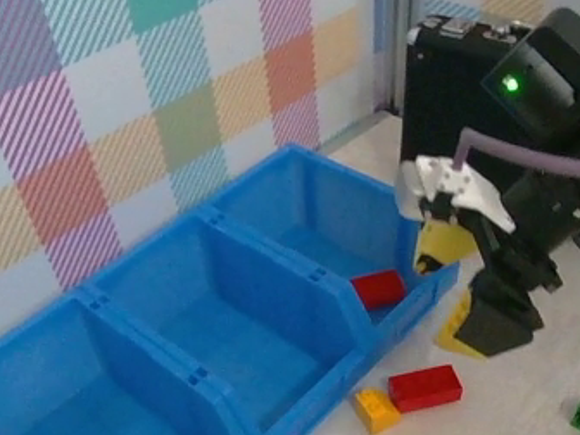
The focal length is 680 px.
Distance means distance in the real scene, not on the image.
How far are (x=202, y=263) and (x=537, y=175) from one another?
38.7cm

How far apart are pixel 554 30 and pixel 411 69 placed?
0.38 meters

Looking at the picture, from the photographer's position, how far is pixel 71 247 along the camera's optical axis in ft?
2.53

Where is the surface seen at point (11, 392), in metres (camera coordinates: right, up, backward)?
(-0.261, -0.163, -0.618)

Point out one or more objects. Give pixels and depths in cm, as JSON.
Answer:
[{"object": "red lego", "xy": [377, 289], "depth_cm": 73.1}]

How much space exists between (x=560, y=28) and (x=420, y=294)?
0.32m

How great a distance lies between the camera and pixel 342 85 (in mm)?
1014

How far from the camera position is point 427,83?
2.631ft

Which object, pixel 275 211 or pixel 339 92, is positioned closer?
pixel 275 211

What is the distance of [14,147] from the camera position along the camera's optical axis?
2.221 feet

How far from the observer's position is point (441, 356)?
0.69 m

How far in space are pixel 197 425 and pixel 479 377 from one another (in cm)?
28.3

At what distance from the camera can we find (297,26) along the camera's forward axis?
35.41 inches

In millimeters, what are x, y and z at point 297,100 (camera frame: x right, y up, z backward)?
(11, 159, -956)

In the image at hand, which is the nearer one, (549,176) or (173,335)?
(549,176)

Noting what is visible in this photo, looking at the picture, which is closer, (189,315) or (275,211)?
(189,315)

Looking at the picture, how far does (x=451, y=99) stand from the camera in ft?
2.60

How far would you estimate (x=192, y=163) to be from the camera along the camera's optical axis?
33.71 inches
